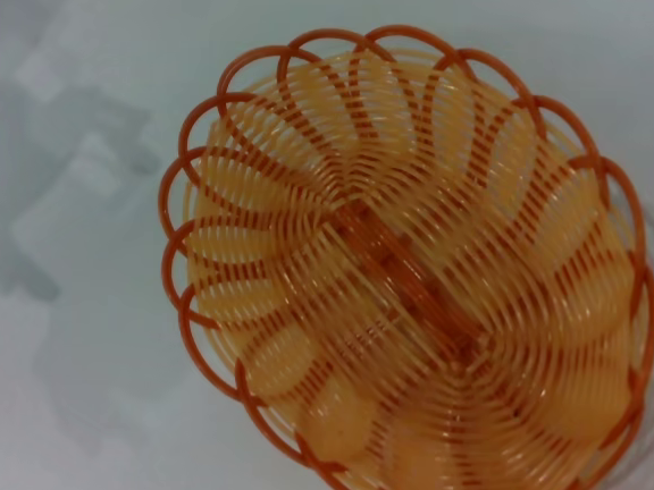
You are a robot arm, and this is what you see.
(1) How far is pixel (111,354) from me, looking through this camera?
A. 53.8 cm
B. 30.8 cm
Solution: B
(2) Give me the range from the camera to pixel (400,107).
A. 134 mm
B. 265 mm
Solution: B
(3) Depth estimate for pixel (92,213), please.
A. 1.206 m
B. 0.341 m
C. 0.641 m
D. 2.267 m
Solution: B
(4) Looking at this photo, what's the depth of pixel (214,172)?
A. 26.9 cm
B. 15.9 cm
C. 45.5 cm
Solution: A
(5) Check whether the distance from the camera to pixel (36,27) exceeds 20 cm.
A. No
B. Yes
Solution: B
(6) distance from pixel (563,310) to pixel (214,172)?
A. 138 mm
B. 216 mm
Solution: A
